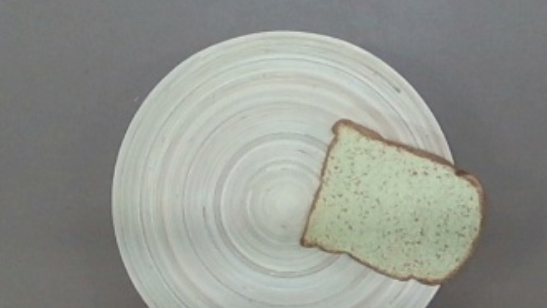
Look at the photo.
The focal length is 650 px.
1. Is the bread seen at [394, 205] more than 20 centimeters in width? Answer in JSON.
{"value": false}
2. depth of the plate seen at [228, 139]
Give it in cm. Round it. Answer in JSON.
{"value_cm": 57}
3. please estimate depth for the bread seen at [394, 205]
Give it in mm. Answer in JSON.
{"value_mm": 542}
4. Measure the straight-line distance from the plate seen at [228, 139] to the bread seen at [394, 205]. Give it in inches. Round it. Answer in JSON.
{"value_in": 6}
